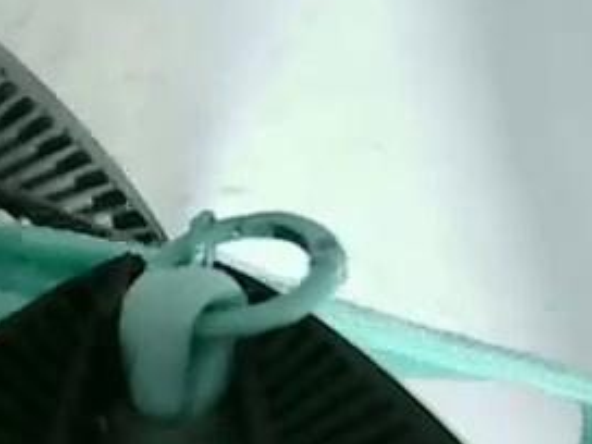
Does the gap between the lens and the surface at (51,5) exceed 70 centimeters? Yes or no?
no
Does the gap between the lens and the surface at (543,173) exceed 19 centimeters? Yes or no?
yes
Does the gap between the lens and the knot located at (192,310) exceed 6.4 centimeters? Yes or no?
yes
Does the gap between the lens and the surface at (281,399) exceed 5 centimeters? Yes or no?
yes
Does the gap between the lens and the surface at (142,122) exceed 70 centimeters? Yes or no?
no
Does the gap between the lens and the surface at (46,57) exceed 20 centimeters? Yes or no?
yes
